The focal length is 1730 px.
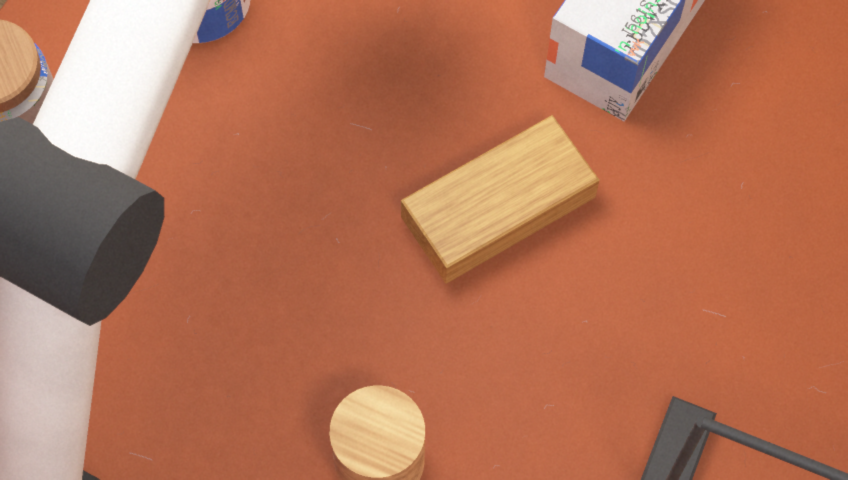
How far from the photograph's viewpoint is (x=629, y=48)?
1130 millimetres

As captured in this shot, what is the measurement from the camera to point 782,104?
3.964ft

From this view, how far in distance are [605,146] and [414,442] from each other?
0.272 m

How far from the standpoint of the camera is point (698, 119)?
1203 mm

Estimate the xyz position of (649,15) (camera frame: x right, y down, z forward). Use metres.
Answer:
(0.148, -0.148, 1.140)

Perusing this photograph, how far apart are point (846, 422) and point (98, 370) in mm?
486

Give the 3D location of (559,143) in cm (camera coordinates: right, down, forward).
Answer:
(9.1, -6.5, 116.1)

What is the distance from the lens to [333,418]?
1051 mm

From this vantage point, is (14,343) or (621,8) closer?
(14,343)

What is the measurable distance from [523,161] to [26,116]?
325mm

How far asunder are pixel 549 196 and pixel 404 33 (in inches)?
6.83

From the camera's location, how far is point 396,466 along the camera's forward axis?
3.412ft

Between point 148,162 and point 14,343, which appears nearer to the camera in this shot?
point 14,343

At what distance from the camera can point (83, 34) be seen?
847mm

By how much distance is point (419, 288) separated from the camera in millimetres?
1153

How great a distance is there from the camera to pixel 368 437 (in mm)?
1047
